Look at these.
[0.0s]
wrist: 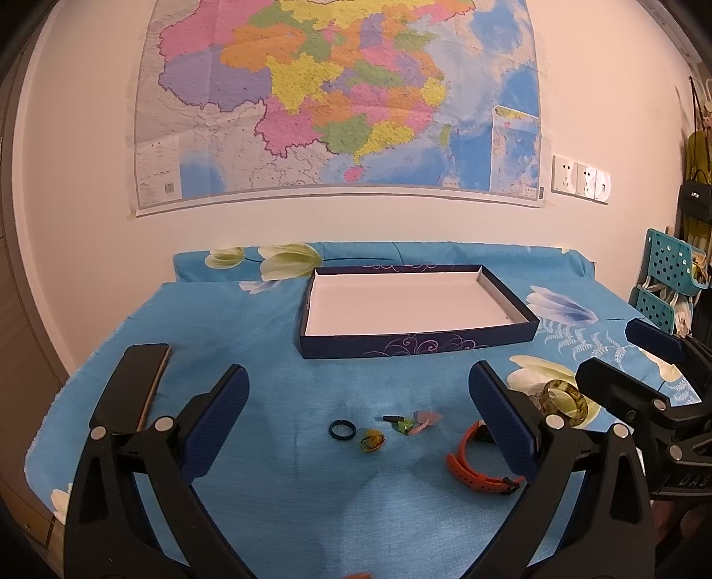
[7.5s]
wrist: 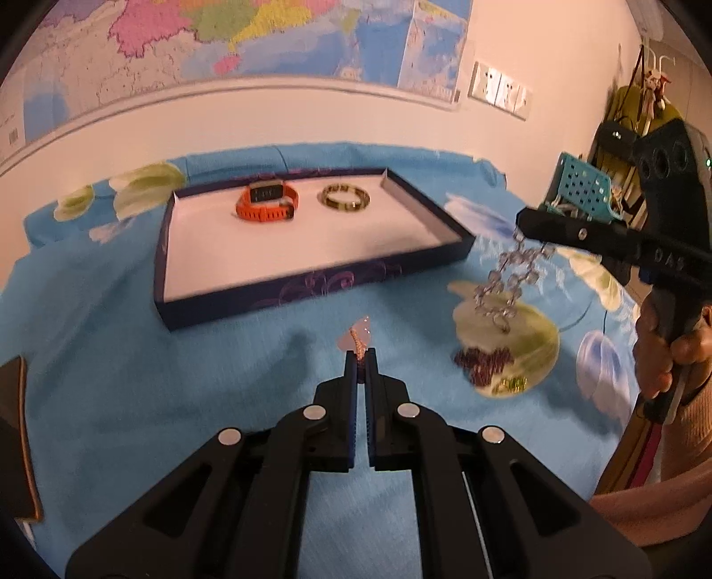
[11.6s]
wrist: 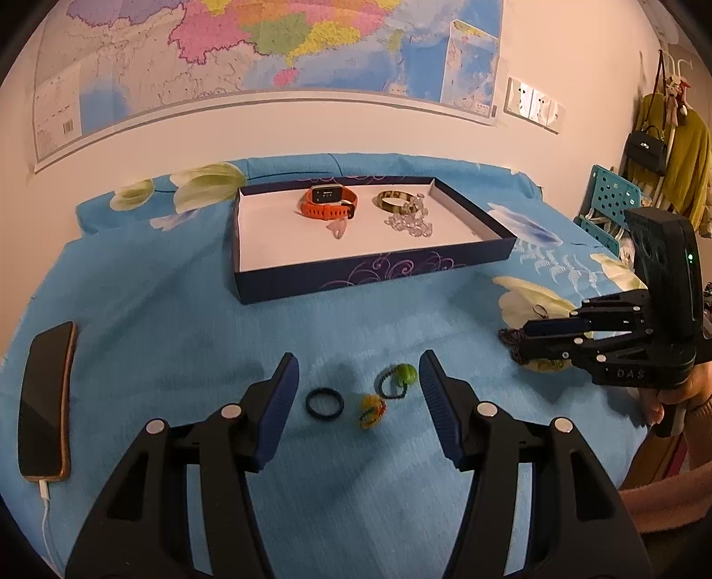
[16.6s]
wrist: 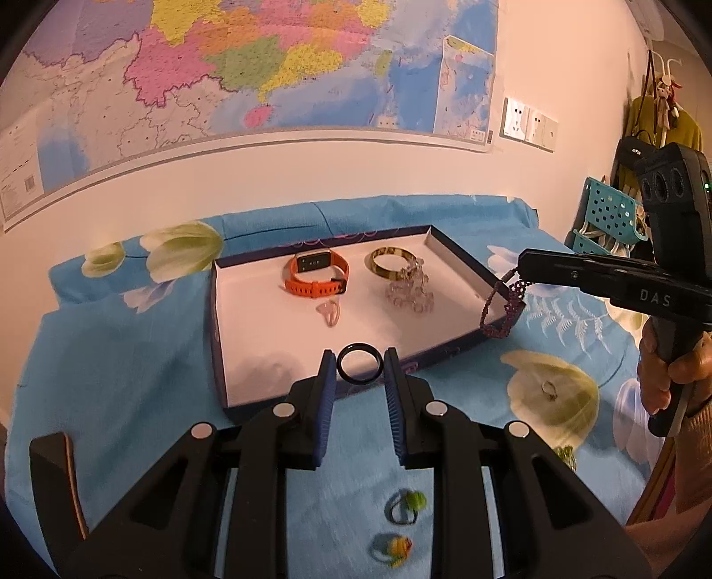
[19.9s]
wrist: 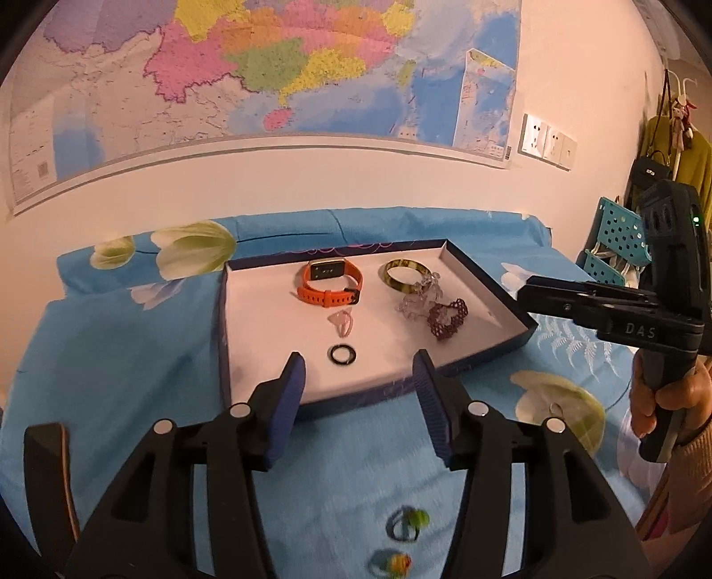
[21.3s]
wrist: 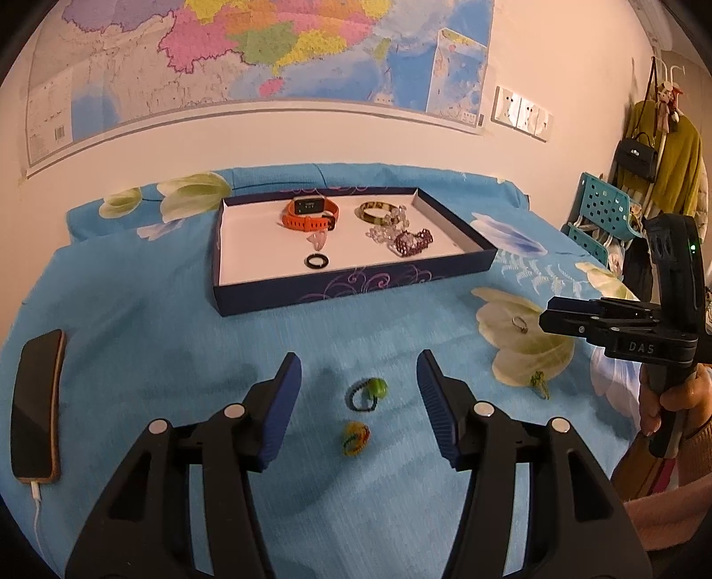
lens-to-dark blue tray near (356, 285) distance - 23.8 centimetres.
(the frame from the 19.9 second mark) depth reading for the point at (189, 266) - 32.7 centimetres.
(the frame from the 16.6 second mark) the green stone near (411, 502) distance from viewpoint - 13.0 centimetres.
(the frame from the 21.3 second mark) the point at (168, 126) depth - 28.5 centimetres.
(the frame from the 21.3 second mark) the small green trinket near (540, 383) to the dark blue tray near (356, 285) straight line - 18.3 centimetres.
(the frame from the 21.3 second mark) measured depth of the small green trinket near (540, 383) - 18.2 centimetres.
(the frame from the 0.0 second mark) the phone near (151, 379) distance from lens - 22.5 centimetres.
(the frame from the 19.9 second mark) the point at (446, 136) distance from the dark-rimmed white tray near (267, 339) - 39.5 centimetres.
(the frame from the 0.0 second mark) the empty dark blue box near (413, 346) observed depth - 29.3 centimetres.
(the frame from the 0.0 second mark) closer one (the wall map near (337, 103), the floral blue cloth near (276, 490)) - The floral blue cloth.
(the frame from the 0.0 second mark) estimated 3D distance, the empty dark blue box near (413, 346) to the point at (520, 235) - 43.4 centimetres.
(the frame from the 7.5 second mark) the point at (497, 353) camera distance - 19.9 centimetres.
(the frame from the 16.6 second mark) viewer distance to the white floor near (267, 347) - 22.7 centimetres.
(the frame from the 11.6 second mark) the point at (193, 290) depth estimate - 20.6 centimetres.
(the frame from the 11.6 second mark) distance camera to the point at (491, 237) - 31.5 centimetres.
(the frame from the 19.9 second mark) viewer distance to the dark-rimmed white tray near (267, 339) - 23.6 centimetres.
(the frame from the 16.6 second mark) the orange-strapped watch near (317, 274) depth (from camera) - 31.5 centimetres.
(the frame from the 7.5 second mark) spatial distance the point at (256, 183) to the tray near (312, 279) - 18.2 centimetres.
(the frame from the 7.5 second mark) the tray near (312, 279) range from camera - 19.8 centimetres.
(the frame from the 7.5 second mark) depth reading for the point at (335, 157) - 40.1 centimetres.
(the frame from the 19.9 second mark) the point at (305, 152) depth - 33.1 centimetres.
